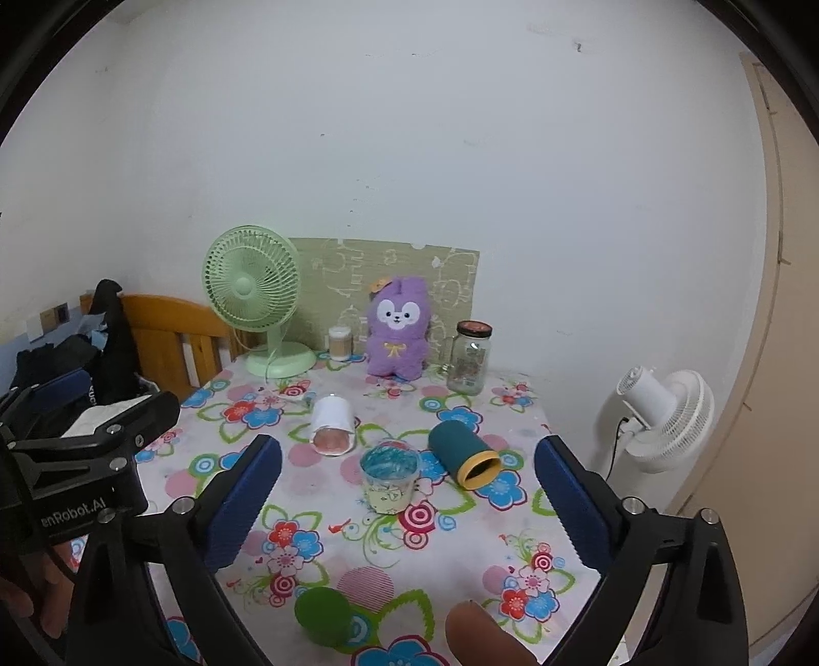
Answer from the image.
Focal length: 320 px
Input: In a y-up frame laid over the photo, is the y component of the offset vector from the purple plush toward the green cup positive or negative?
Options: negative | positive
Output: negative
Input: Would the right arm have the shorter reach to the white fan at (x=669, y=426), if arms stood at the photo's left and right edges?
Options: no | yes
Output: yes
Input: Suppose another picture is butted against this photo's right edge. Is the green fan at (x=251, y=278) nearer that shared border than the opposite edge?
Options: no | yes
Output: no
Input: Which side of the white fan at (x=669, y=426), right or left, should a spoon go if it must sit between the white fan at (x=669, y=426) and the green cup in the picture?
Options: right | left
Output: left
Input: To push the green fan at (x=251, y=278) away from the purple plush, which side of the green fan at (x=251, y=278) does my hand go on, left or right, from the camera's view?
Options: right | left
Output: right
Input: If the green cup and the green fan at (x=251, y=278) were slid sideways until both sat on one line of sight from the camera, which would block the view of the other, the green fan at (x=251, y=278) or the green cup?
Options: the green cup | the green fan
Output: the green cup
